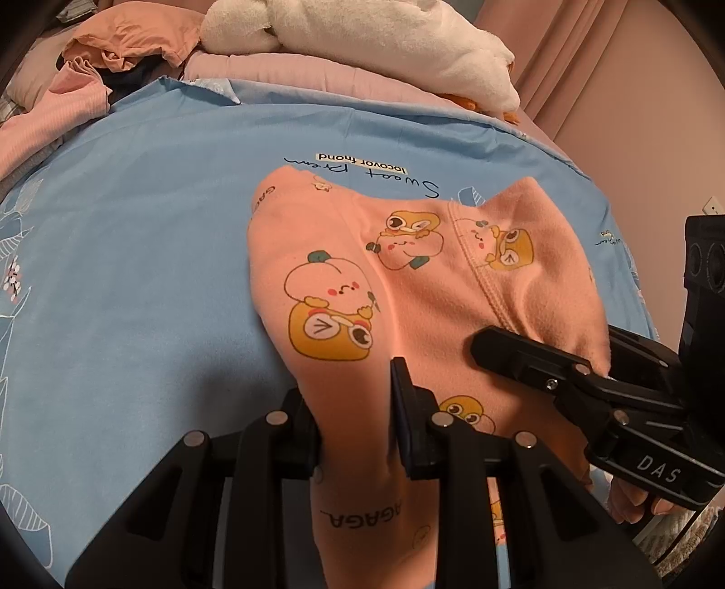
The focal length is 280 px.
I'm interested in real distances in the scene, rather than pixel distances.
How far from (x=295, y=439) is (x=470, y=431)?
0.051 meters

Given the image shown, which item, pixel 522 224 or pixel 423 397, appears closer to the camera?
pixel 423 397

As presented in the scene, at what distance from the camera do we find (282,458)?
2.60 inches

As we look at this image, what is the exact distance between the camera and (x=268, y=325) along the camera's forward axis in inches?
3.93

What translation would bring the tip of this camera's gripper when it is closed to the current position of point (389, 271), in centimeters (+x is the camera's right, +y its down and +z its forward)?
(1.2, -4.8, 0.6)

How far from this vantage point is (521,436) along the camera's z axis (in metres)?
0.065

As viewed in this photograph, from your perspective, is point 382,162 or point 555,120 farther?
point 555,120

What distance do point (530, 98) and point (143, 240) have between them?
4.789ft

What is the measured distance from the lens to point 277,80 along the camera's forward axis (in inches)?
11.09

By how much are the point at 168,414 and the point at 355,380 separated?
10.3 cm

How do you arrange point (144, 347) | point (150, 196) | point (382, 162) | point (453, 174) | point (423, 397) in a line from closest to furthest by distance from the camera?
point (423, 397)
point (144, 347)
point (150, 196)
point (382, 162)
point (453, 174)

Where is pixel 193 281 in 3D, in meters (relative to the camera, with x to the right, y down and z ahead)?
(-0.107, -0.011, 0.150)

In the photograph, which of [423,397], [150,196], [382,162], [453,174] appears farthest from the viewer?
[453,174]

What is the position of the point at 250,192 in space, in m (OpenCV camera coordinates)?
(-0.096, -0.089, 0.208)

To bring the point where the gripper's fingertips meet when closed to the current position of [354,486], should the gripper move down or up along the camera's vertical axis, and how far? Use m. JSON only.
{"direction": "down", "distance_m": 0.025}

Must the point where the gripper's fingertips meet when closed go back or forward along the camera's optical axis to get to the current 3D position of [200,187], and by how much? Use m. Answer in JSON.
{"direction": "forward", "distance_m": 0.064}

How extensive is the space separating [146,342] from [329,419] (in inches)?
4.70

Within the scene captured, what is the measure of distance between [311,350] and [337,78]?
0.387 metres

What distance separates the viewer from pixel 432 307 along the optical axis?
0.404 ft

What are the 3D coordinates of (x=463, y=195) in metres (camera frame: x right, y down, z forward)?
(0.119, -0.127, 0.309)

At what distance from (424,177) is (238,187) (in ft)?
0.674

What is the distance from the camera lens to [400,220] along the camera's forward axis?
0.153 metres

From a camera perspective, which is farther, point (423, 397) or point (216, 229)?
point (216, 229)

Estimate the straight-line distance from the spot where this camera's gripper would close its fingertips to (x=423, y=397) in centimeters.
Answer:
4.5

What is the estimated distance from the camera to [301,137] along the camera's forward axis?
271 millimetres

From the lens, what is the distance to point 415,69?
32.2 centimetres

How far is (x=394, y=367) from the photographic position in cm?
10.4
